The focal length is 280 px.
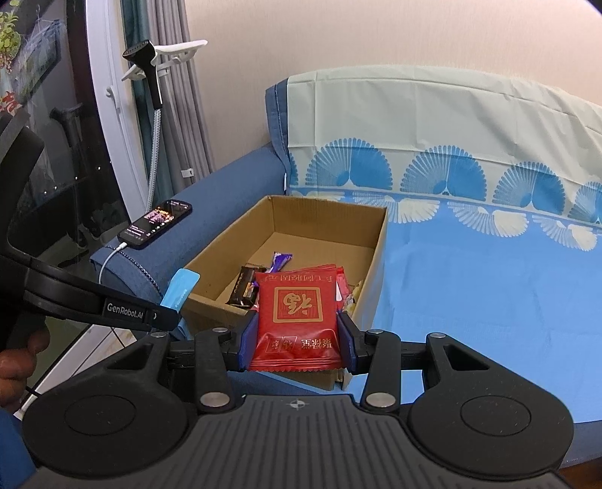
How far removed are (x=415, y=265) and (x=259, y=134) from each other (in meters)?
0.821

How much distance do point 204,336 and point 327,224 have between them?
1.754 feet

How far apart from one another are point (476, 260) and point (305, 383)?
46.0 cm

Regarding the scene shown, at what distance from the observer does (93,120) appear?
0.873 m

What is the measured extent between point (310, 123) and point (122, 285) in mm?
680

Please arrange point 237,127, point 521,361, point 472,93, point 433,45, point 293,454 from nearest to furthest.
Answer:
point 293,454 < point 521,361 < point 472,93 < point 433,45 < point 237,127

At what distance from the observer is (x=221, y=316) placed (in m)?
0.359

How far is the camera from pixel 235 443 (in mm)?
43

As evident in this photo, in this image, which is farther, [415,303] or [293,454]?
[415,303]

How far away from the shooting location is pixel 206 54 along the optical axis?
0.923m

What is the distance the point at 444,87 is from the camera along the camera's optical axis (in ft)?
2.014

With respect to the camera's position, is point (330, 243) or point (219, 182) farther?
point (219, 182)

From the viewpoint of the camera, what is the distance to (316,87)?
748 mm

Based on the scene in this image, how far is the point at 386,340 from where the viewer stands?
8.9 centimetres

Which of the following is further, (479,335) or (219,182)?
(219,182)

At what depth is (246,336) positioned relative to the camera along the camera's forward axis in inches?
4.07

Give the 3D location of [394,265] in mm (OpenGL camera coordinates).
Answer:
(203, -30, -576)

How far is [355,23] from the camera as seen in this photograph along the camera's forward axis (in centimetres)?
69.2

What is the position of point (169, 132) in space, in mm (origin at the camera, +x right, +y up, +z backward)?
(-468, 430, -871)

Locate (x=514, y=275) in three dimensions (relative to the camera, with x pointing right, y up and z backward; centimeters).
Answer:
(46.9, -5.2, -48.2)

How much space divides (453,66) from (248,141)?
84.4 cm

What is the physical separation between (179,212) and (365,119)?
569 mm

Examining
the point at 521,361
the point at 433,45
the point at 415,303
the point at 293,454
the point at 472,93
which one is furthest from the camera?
the point at 433,45
